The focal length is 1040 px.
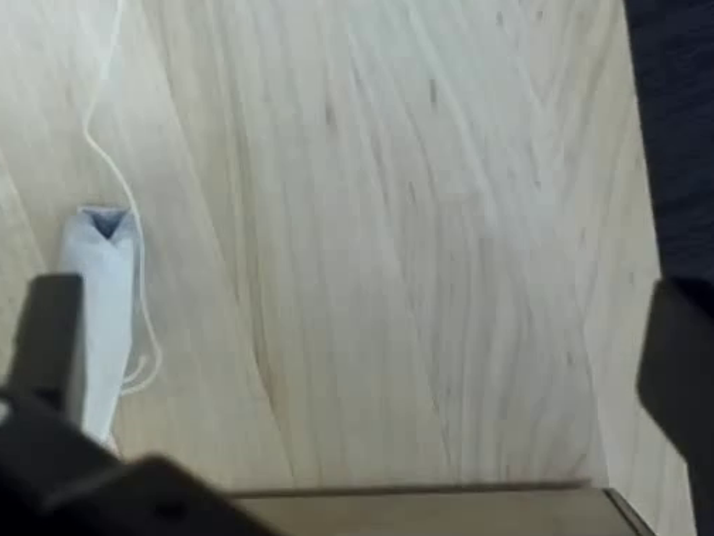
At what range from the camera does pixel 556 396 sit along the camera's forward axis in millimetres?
300

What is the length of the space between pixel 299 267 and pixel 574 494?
0.105 meters

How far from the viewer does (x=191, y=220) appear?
0.825 ft

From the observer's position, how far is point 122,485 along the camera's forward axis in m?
0.094

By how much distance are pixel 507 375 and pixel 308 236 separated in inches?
2.79

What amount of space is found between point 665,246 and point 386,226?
1174 mm

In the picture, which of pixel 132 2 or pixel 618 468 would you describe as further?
pixel 618 468

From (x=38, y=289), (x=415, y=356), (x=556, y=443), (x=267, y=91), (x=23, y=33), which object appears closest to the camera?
(x=38, y=289)

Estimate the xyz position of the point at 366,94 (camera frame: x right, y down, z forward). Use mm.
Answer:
(2, -41, 250)

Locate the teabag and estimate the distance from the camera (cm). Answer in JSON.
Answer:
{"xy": [106, 297], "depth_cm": 23.7}

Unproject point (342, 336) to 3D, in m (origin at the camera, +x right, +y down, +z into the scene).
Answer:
(-0.004, 0.018, 0.275)

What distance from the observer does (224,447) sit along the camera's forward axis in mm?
280

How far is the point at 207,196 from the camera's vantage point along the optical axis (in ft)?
0.819

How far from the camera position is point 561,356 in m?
0.295

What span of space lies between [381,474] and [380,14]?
0.127 m

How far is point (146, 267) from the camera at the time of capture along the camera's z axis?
25.3 centimetres

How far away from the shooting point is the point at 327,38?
0.242m

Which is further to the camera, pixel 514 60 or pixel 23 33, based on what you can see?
pixel 514 60
